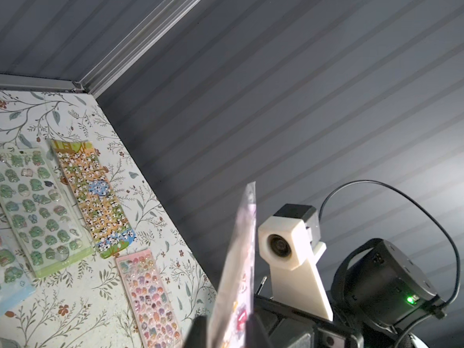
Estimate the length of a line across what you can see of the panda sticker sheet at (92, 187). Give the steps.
Real size ≈ 21.8 cm
Edges: (72, 142), (120, 250)
Size in the image = √((120 - 72)² + (250 - 142)²) = 118 px
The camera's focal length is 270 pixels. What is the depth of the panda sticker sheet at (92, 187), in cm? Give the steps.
Depth = focal length × real size / size in the image = 270 × 21.8 / 118 = 49.9 cm
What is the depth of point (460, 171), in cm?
55.1
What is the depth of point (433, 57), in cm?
51.5
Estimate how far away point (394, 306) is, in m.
0.217
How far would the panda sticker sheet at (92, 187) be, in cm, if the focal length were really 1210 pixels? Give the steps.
Depth = focal length × real size / size in the image = 1210 × 21.8 / 118 = 223.5 cm
